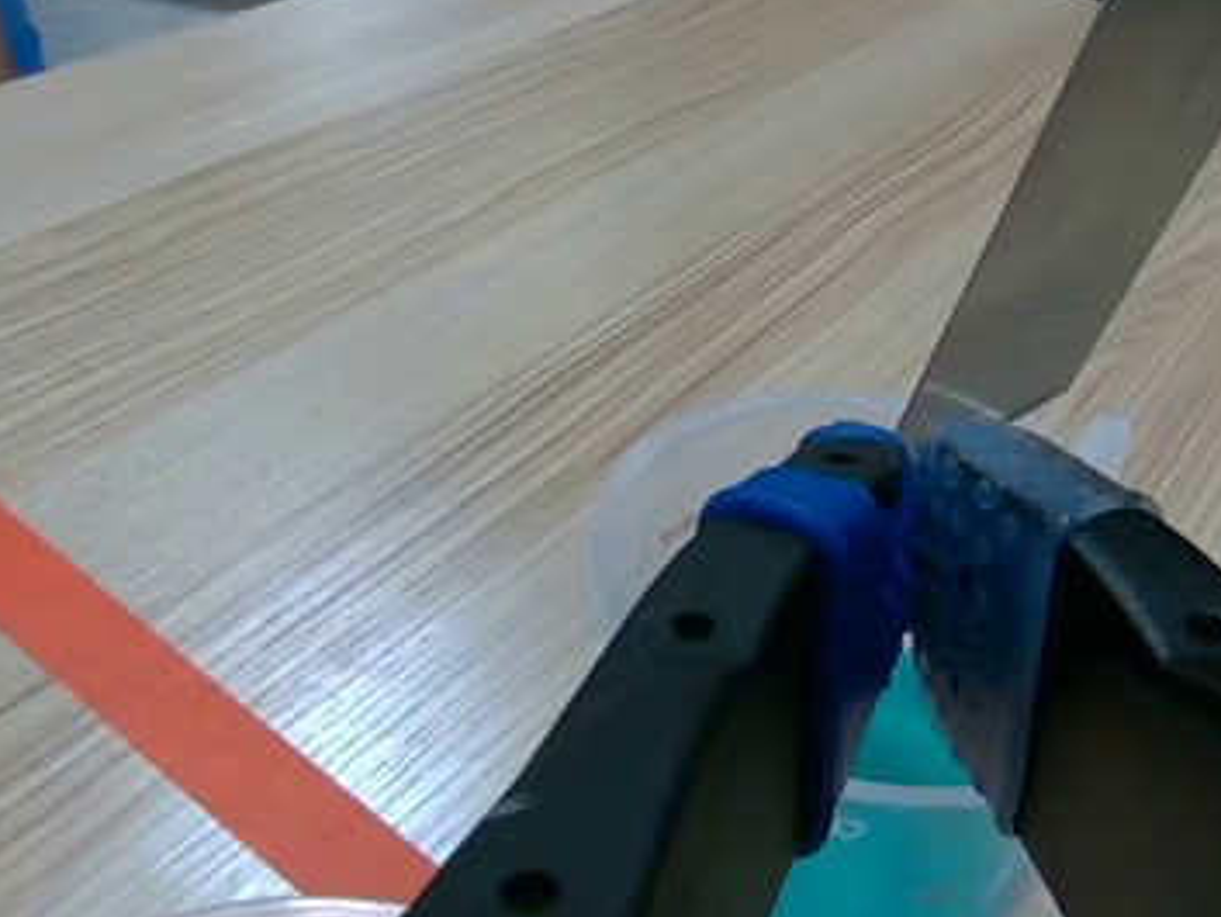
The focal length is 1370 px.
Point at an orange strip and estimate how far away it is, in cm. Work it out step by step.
Location: (212, 745)
Endpoints: (25, 649), (87, 574)
Size in pixels = √((87 − 25)² + (649 − 574)²) = 97 px
Actual size ≈ 1.9 cm
Depth = focal length × actual size / size in pixels = 1370 × 1.9 / 97 = 26.8 cm
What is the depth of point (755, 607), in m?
0.092
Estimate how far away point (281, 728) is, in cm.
27.4
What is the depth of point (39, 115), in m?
0.412
